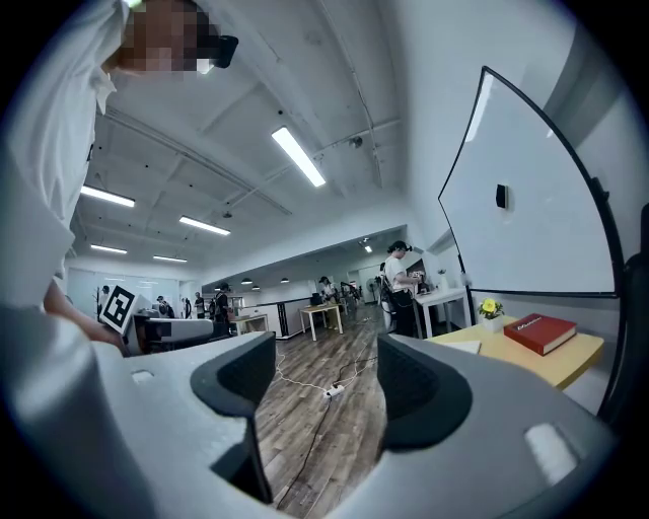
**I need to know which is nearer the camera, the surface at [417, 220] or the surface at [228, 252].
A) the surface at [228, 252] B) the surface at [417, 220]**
B) the surface at [417, 220]

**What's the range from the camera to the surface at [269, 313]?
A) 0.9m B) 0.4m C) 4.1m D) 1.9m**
C) 4.1m

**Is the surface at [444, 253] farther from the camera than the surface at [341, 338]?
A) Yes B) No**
B) No

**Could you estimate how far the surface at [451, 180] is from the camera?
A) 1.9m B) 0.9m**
B) 0.9m

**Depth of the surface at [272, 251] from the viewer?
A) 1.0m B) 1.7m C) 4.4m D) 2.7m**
C) 4.4m

